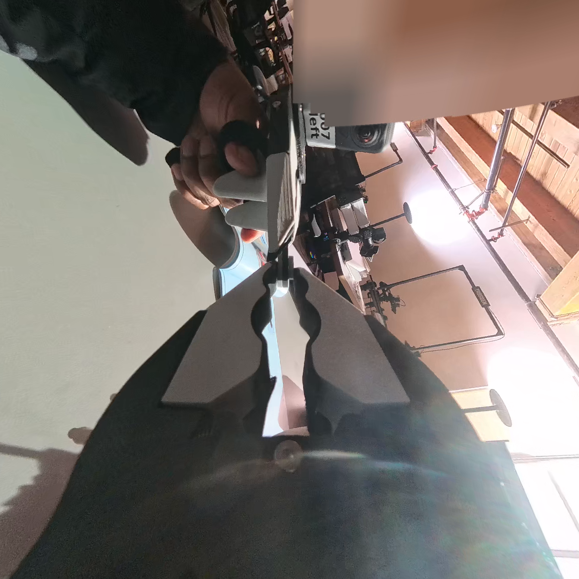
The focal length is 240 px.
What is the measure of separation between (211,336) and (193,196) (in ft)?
0.615

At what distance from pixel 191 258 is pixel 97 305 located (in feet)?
0.344

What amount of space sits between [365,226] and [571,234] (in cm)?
341.6

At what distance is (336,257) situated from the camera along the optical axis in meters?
1.303

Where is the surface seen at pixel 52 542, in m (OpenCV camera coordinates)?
(-0.041, 0.044, 0.042)

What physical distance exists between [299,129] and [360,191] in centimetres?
110.8

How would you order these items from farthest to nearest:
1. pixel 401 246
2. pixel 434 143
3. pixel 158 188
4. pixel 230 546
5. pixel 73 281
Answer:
1. pixel 434 143
2. pixel 401 246
3. pixel 158 188
4. pixel 73 281
5. pixel 230 546

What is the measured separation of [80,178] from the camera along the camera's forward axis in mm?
168

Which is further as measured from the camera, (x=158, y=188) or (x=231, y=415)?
(x=158, y=188)

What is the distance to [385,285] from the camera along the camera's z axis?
326.7cm

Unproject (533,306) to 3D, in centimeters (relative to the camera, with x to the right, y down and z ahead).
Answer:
(313.2, 21.5, 312.5)

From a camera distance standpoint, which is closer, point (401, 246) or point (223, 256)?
point (223, 256)

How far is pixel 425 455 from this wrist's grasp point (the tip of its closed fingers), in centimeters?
11.6

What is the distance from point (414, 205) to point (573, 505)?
4.420 m

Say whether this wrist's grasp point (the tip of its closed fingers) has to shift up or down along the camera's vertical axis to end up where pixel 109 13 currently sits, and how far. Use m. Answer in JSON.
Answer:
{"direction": "up", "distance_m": 0.158}

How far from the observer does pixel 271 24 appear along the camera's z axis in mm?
2919

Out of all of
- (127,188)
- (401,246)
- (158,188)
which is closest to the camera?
(127,188)

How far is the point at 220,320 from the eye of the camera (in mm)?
91

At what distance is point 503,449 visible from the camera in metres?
2.623

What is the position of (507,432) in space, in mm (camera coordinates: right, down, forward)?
(2567, 1689, 2862)

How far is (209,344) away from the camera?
0.081 meters

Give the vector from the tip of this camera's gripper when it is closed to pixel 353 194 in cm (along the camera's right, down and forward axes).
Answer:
(31.2, -44.6, 103.1)

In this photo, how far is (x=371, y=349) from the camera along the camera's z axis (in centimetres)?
8.1

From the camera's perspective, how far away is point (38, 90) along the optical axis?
15.9cm

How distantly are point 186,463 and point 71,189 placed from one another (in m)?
0.193

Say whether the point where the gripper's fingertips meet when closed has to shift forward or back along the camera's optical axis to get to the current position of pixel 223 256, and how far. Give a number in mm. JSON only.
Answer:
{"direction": "forward", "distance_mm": 149}

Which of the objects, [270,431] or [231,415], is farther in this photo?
[270,431]
